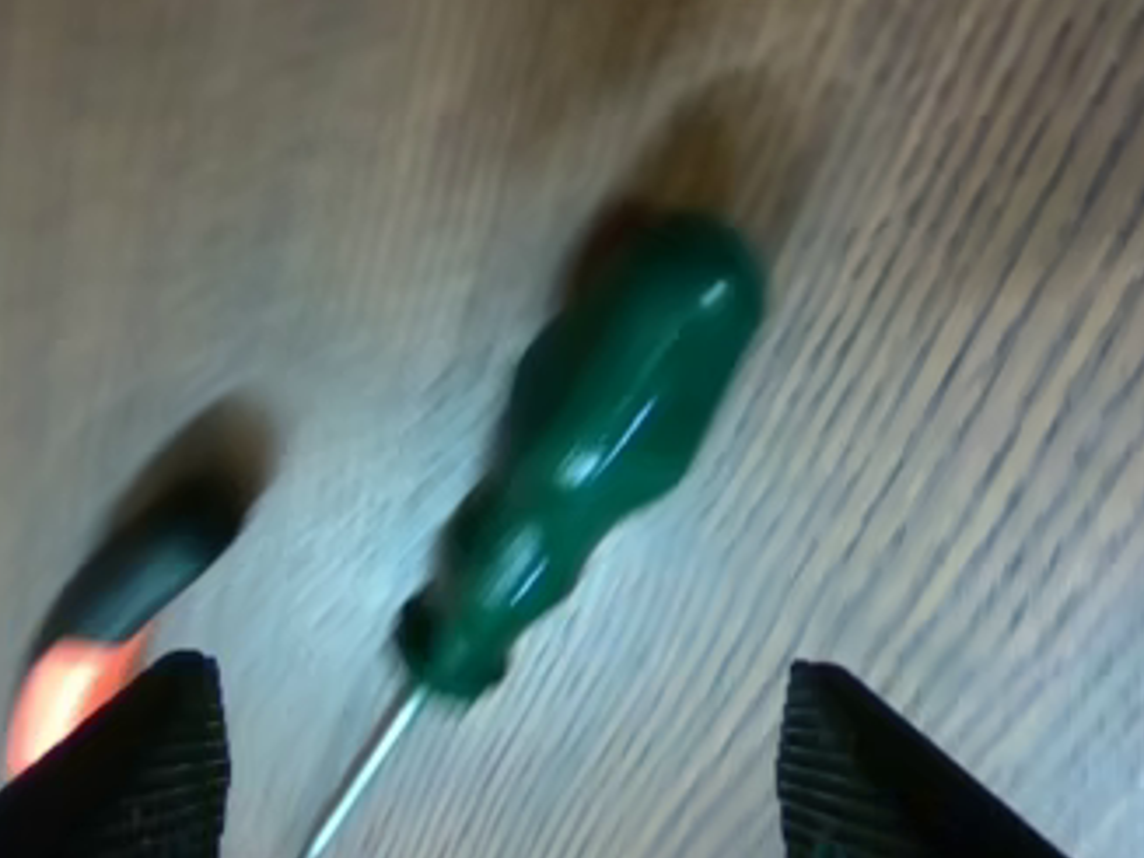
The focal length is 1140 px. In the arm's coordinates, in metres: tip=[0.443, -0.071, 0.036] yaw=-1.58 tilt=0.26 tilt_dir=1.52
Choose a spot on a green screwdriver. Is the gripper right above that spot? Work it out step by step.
Green screwdriver: at (631, 362)
Going straight down, the gripper lands at: (572, 509)
Error right in the image ≈ 0.005 m
Error up in the image ≈ 0.018 m
Image right, in the arm's axes = (cos(yaw), sin(yaw)) = (cos(-1.58), sin(-1.58)) = (-0.009, -1.000)
Image up, in the arm's axes = (-sin(yaw), cos(yaw)) = (1.000, -0.009)
Move = error right · image right + error up · image up = 0.005 · (-0.009, -1.000) + 0.018 · (1.000, -0.009) = (0.018, -0.005) m
Goal = tip + move = (0.443, -0.071) + (0.018, -0.005) = (0.461, -0.076) m
Distance to move = √(0.018² + (-0.005)²) = 0.019 m
Lined up (within 0.02 m)? 0.019 < 0.02, so yes
